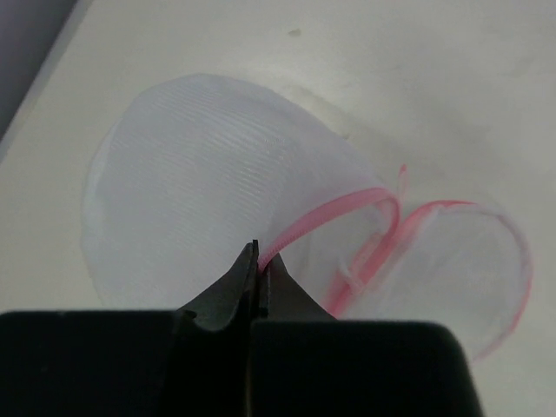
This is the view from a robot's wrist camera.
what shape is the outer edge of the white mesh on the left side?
rounded, like a wide curve
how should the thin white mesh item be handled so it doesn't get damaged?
hold it by its edging with a gentle grip and lift slowly so the thin mesh doesn't snag or tear.
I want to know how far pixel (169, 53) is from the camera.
26.3cm
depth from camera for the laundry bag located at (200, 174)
24.7cm
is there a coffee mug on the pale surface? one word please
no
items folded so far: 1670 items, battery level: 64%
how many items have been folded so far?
1670 items have been folded so far.
